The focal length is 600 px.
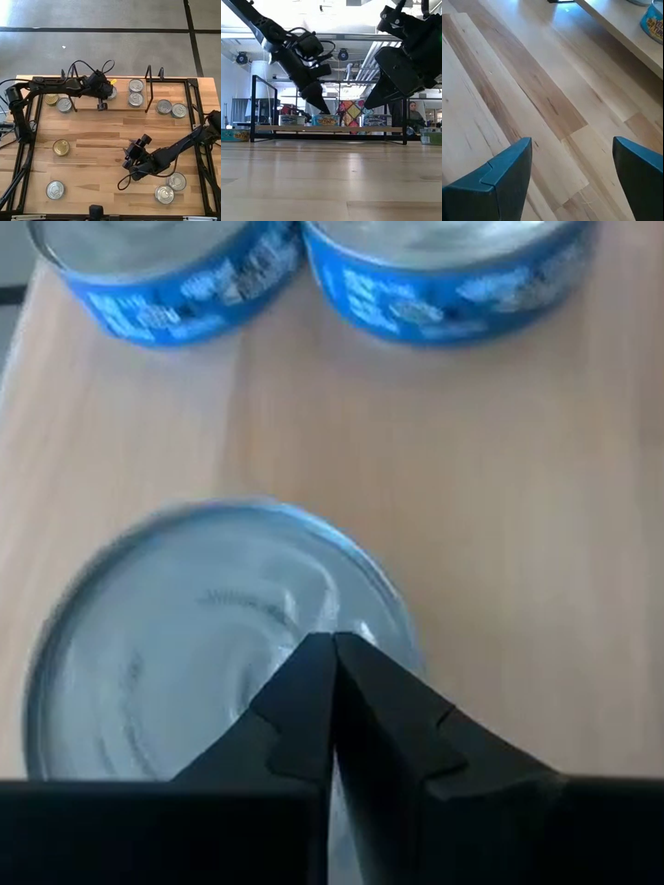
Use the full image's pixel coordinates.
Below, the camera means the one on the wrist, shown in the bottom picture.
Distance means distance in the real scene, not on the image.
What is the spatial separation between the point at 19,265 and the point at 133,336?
1672mm

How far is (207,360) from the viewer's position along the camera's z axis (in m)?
0.19

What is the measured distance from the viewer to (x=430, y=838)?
0.191ft

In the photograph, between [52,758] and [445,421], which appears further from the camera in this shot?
[445,421]

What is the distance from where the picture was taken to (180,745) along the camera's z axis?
14.2 cm

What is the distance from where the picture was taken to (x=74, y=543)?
0.17m

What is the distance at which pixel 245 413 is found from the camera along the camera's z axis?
0.583 feet

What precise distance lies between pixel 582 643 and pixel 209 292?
0.14 meters

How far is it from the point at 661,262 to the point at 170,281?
17.3 centimetres

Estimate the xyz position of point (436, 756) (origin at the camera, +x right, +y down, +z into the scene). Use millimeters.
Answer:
(11, 21, 63)

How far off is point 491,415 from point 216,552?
3.22 inches

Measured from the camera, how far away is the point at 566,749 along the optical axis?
0.14m

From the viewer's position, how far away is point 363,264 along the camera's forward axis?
0.505 feet

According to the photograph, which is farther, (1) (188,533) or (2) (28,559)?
(2) (28,559)

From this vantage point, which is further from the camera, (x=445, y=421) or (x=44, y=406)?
(x=44, y=406)

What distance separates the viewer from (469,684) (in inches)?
5.60

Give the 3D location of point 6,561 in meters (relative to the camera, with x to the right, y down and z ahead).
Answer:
(-0.100, 0.003, 0.175)
